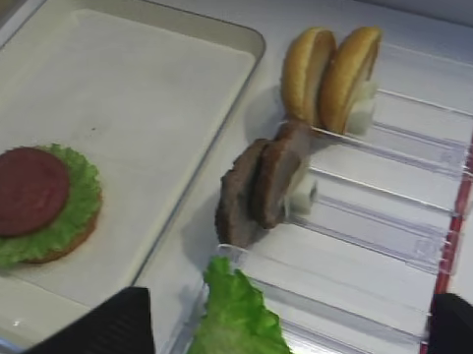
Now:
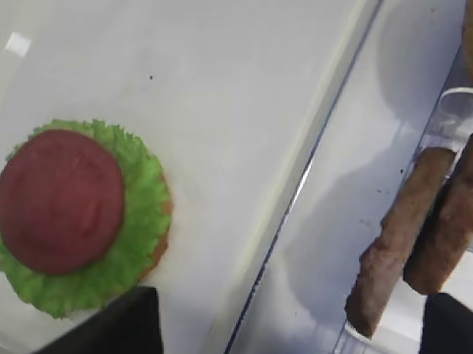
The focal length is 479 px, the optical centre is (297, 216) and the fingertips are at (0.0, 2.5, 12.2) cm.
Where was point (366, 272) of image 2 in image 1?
[224, 184]
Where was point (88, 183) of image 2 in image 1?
[43, 180]
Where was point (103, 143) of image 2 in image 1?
[57, 156]
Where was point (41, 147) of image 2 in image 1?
[11, 157]
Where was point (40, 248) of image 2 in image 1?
[1, 219]
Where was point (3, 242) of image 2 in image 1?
out of view
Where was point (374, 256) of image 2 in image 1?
[229, 174]
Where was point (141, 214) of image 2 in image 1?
[79, 201]
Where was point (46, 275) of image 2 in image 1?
[1, 239]
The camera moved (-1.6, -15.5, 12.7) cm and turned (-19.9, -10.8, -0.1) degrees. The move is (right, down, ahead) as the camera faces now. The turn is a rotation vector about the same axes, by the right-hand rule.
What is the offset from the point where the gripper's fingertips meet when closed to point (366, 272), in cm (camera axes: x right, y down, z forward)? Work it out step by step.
In image 1: (224, 184)
Lens distortion: small
Without the rotation = (224, 184) rotated by (19.9, 10.8, 0.1) degrees = (314, 6)
Disparity in y = 6 - 272 = -266 px
Pixels from centre = 6 - 216 = -210 px
Depth = (focal length × move down - pixels from centre × move ahead) / disparity = (479 × (-15.5) - (-210) × 12.7) / (-266) = (-7424.5 - (-2667)) / (-266) = -4757.5 / (-266) = 17.9 cm
Right of the camera = (x - centre x) × depth / focal length = (366 - 297) × 17.9 / 479 = 2.6 cm
Down from the camera = (y - centre y) × depth / focal length = (272 - 216) × 17.9 / 479 = 2.1 cm
From the fingertips = (right, down, depth) - fingertips = (2.6, 2.1, 17.9) - (0.0, 2.5, 12.2) = (2.6, -0.4, 5.7) cm
Between the fingers? no
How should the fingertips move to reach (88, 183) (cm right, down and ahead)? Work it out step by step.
In image 1: (43, 180)
Lens distortion: small
Without the rotation = (43, 180) rotated by (19.9, 10.8, 0.1) degrees = (134, 10)
Disparity in y = 10 - 183 = -173 px
Pixels from centre = 10 - 216 = -206 px
Depth = (focal length × move down - pixels from centre × move ahead) / disparity = (479 × (-15.5) - (-206) × 12.7) / (-173) = (-7424.5 - (-2616.2)) / (-173) = -4808.3 / (-173) = 27.8 cm
Right of the camera = (x - centre x) × depth / focal length = (88 - 297) × 27.8 / 479 = -12.1 cm
Down from the camera = (y - centre y) × depth / focal length = (183 - 216) × 27.8 / 479 = -1.9 cm
From the fingertips = (right, down, depth) - fingertips = (-12.1, -1.9, 27.8) - (0.0, 2.5, 12.2) = (-12.1, -4.4, 15.6) cm
Between the fingers? no
